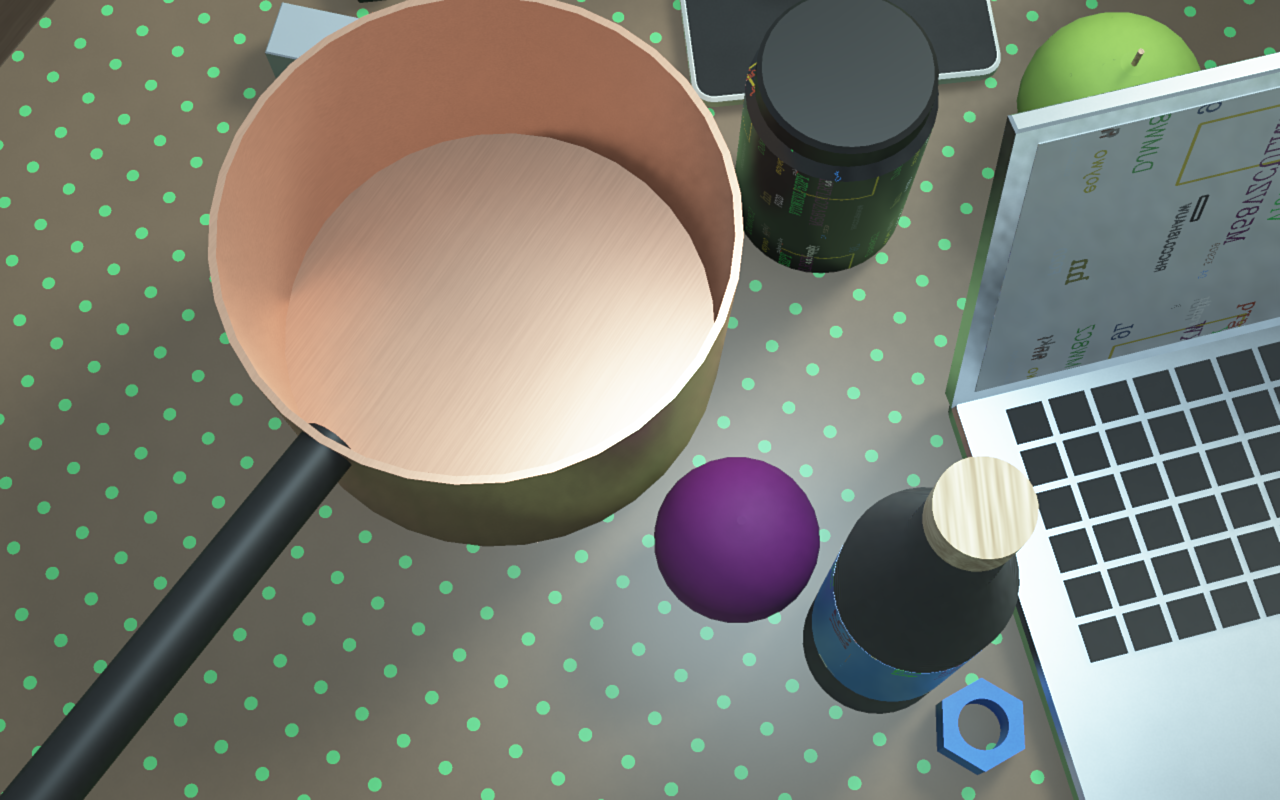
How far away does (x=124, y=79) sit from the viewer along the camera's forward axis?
766 millimetres

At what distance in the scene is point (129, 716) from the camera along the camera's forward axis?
547 millimetres

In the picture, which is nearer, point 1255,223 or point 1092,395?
point 1255,223

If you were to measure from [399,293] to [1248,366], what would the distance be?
1.209ft

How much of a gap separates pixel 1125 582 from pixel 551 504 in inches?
9.46

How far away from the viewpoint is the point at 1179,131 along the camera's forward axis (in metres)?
0.56

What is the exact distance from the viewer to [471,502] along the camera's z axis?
0.62 m

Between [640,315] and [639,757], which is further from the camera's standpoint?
[640,315]

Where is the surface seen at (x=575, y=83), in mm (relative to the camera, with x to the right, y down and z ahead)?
(-27, -133, 698)

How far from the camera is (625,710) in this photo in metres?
0.68

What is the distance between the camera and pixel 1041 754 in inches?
26.50

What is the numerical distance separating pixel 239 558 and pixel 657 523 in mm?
170

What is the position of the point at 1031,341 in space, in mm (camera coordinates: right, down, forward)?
(159, -24, 671)

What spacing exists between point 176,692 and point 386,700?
0.09m

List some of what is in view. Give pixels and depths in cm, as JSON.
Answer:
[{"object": "ball", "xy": [736, 540], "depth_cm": 63.3}, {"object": "pot", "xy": [448, 303], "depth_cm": 72.8}]

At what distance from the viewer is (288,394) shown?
69.8cm

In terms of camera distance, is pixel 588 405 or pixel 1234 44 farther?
pixel 1234 44

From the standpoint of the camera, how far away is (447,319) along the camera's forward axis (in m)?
0.73
